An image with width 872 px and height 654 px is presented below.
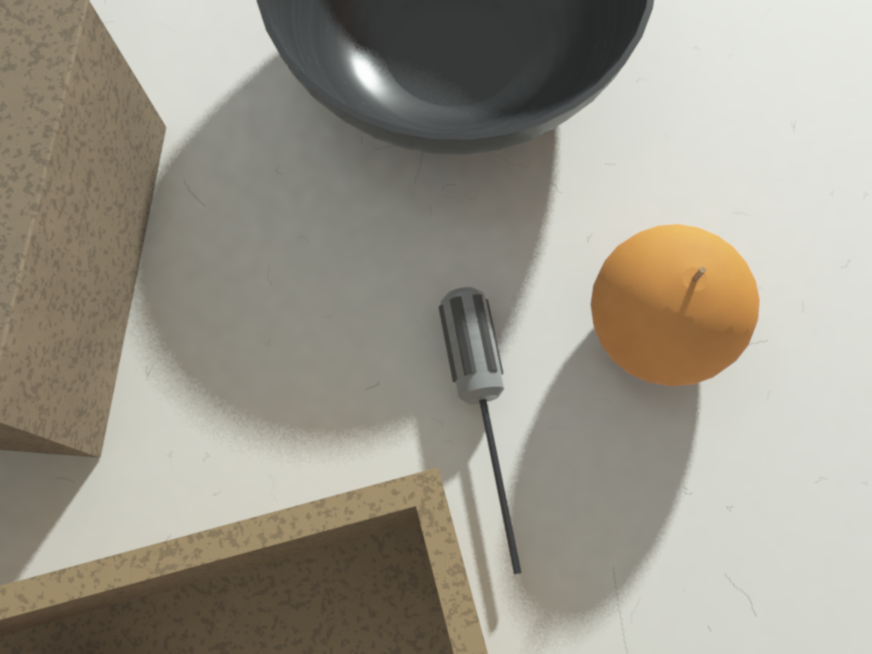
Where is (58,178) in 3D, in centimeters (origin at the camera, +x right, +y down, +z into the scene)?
(-14.0, -5.5, 30.1)

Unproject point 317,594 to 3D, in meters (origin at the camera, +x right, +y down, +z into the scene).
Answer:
(-0.049, 0.111, 0.335)

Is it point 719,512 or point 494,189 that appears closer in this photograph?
point 719,512

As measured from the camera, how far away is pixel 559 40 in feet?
1.333

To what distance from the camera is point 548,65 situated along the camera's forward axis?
405 millimetres

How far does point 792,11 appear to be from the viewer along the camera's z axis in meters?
0.422

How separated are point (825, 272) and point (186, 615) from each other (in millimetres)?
322

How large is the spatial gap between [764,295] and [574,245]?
90 mm

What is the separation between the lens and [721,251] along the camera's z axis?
32.0cm

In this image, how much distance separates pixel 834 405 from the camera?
36.0 centimetres

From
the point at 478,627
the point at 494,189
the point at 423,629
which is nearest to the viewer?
the point at 478,627

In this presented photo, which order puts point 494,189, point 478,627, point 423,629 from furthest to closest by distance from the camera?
point 494,189 → point 423,629 → point 478,627

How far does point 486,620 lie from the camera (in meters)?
0.335

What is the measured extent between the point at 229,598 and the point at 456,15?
301mm

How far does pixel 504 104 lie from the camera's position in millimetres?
400

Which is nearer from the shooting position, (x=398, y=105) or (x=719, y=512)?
(x=719, y=512)

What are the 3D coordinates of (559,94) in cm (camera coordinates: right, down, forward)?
(5.9, -11.1, 38.8)

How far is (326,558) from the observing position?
33.9cm

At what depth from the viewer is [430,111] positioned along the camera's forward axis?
40.0 cm

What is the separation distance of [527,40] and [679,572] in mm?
265

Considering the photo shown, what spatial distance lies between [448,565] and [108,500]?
0.546ft

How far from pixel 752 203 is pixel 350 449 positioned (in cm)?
22.4
